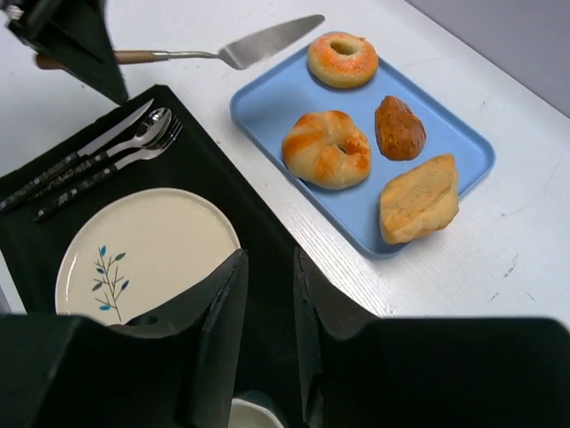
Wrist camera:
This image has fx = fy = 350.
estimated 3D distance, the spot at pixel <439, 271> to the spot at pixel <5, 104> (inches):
25.0
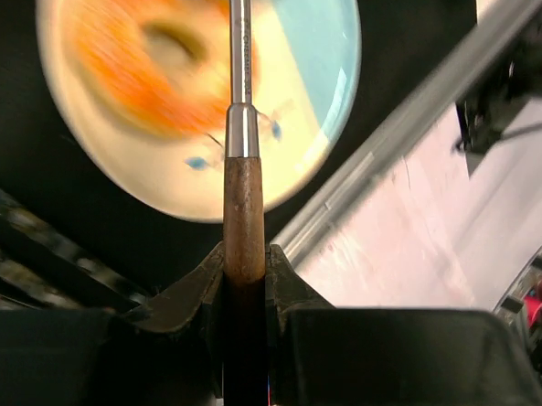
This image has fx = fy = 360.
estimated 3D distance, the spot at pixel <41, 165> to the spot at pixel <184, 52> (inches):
3.8
